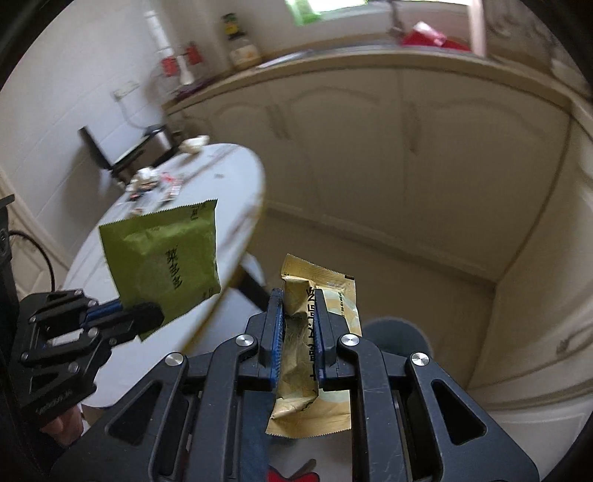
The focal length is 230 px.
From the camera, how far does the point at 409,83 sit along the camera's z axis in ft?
1.212

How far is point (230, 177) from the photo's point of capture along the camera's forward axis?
320 mm

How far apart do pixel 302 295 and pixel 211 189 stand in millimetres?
257

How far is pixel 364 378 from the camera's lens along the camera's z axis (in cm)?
6.0

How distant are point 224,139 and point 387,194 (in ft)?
2.517

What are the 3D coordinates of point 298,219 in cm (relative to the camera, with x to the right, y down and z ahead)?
(2.9, -10.2, 116.3)

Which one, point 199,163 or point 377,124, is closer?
point 199,163

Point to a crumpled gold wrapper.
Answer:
(338, 308)

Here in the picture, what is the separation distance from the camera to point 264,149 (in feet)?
2.868

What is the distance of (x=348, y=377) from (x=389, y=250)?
2.974ft

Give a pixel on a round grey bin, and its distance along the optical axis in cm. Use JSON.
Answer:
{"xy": [396, 333], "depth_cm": 56.5}

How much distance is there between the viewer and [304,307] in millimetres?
110

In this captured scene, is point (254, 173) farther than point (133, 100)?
No

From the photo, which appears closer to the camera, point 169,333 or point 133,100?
point 169,333

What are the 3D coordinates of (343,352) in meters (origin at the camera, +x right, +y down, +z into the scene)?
(0.019, 0.042, 0.077)

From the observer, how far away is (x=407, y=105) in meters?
0.418

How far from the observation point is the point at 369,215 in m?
0.809

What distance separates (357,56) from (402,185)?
388mm

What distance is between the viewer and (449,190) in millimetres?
512
